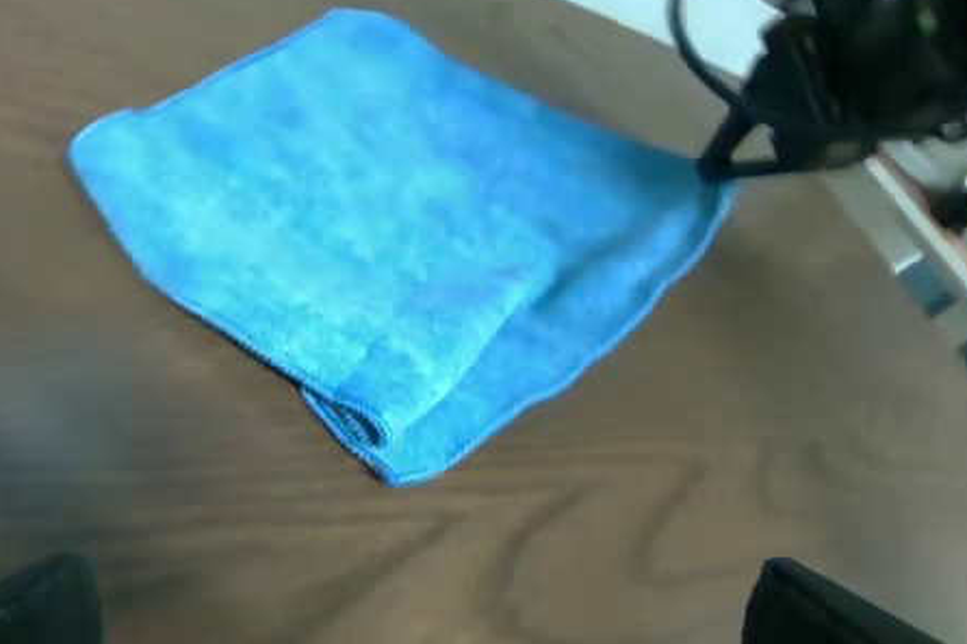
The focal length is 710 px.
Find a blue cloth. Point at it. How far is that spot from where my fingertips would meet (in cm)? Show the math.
Where the fingertips would meet: at (408, 591), depth: about 9.5 cm
Blue cloth: at (426, 239), depth: about 38.8 cm
Ahead = object depth - fingertip depth = 38.8 - 9.5 = 29.3 cm
Right of the fingertips: about 0.7 cm
Down from the fingertips: about -9.0 cm
Distance = sqrt(ahead^2 + right^2 + down^2) = sqrt(29.3^2 + 0.7^2 + (-9.0)^2) = 30.7 cm
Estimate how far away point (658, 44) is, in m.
0.854
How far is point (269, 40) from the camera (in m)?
0.421
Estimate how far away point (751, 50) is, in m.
1.008
